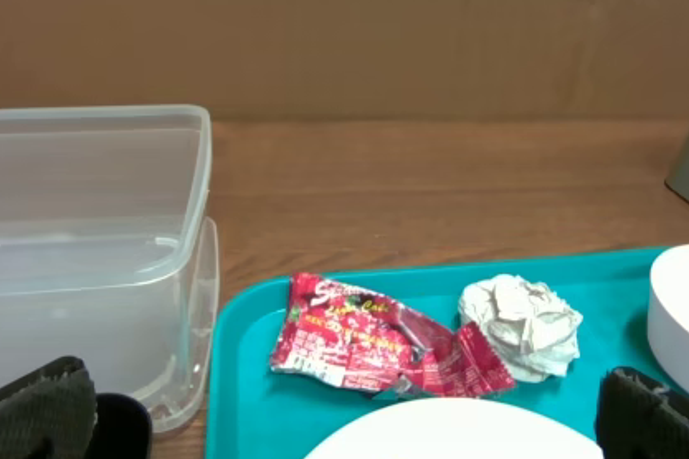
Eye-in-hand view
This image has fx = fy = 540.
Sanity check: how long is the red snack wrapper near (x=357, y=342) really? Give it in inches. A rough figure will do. ~5in
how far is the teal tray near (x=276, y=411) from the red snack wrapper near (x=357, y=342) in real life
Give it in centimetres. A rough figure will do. ~6cm
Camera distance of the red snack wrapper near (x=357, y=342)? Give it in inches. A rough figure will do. ~12in
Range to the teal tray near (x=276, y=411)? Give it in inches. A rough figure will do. ~11in
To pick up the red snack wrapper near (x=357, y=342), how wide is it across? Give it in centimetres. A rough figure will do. ~5cm
